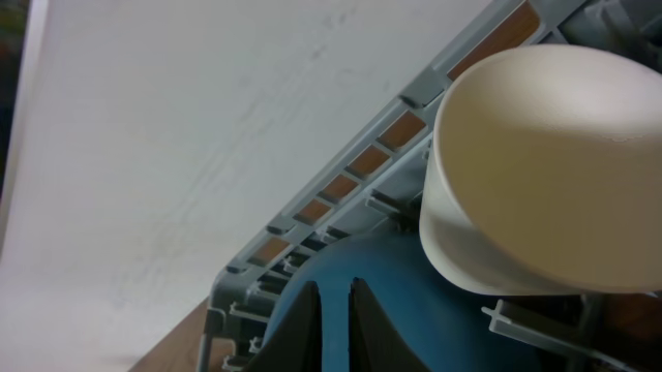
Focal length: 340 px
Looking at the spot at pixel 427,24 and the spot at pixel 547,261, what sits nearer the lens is the spot at pixel 547,261.
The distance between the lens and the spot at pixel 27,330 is 0.795 m.
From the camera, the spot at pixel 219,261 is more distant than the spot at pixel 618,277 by 0.539 m.
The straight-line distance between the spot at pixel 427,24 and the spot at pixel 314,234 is 0.243 m.
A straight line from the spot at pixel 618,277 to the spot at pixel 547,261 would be 0.015 m long.
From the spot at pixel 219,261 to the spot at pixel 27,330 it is 0.583 m.
